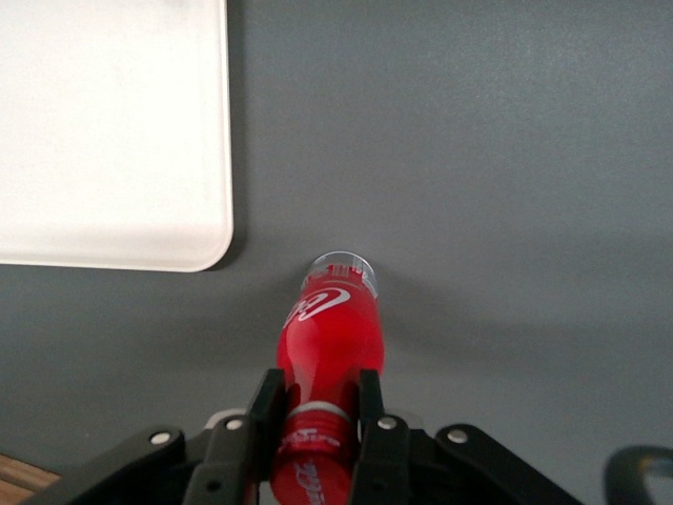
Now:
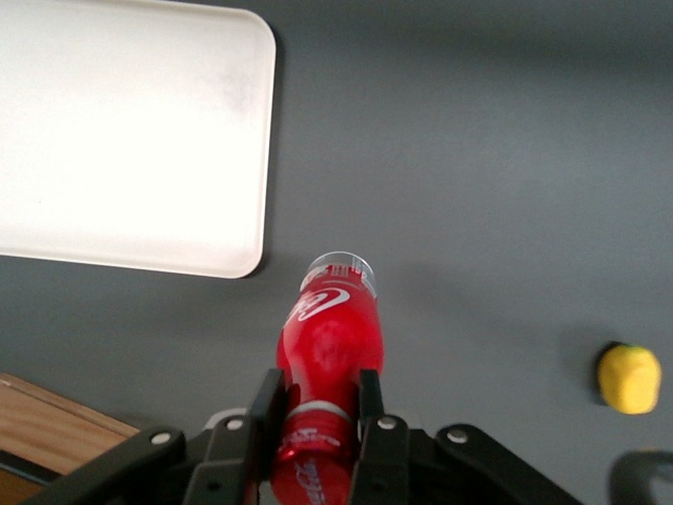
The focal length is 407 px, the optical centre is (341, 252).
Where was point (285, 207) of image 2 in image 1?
[260, 164]
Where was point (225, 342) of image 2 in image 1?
[193, 368]
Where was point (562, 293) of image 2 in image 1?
out of view
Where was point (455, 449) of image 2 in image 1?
on the gripper
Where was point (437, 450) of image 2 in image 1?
on the gripper
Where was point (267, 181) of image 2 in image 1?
[230, 125]
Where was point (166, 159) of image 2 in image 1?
[77, 103]
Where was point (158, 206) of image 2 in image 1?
[75, 177]
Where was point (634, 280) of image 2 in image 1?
out of view
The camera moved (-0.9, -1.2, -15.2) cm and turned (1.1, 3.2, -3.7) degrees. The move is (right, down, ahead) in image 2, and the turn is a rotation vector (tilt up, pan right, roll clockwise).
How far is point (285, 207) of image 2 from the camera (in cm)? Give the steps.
Match in image 1: (260, 164)
Lens distortion: small
Without the rotation = (260, 164) rotated by (-1.1, -3.2, 3.7) degrees = (242, 165)
Disparity in x = 242 - 285 = -43 px
Pixels from centre = 242 - 341 = -99 px
Depth = (focal length · move right - pixels from centre · move ahead) / disparity = (407 · (-0.9) - (-99) · (-15.2)) / (-43) = (-366.3 - 1504.8) / (-43) = -1871.1 / (-43) = 43.5 cm
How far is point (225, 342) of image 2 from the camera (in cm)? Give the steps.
Match in image 1: (193, 368)
Lens distortion: small
Without the rotation = (193, 368) rotated by (-1.1, -3.2, 3.7) degrees = (158, 368)
Disparity in x = 158 - 225 = -67 px
Pixels from centre = 158 - 341 = -183 px
Depth = (focal length · move right - pixels from centre · move ahead) / disparity = (407 · (-0.9) - (-183) · (-15.2)) / (-67) = (-366.3 - 2781.6) / (-67) = -3147.9 / (-67) = 47.0 cm
